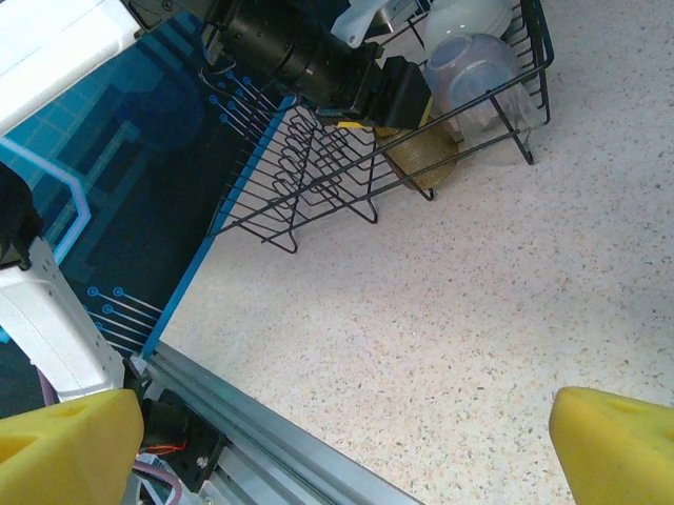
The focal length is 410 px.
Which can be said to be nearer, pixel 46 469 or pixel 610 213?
pixel 46 469

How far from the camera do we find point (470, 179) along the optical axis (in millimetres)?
453

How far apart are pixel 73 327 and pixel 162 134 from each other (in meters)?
0.539

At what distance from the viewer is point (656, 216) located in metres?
0.308

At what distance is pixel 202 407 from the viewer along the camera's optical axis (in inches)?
22.23

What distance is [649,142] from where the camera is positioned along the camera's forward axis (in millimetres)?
341

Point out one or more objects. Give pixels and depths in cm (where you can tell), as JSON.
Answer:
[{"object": "brown cup", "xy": [421, 158], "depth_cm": 41.4}, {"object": "rack", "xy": [317, 179]}]

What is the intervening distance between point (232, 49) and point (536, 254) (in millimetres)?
300

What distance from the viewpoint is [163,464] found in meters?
0.553

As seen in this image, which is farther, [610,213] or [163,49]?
[163,49]

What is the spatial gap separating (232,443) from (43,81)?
1.343ft

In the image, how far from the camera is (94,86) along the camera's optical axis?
2.419ft

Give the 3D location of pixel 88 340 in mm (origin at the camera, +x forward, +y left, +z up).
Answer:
(417, 254, -85)

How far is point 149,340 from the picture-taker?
82.1 centimetres

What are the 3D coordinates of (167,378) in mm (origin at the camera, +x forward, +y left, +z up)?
(669, 279, -199)

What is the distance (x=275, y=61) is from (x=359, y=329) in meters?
0.274

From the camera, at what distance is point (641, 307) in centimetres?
28.4

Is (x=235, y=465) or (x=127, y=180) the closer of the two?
(x=235, y=465)
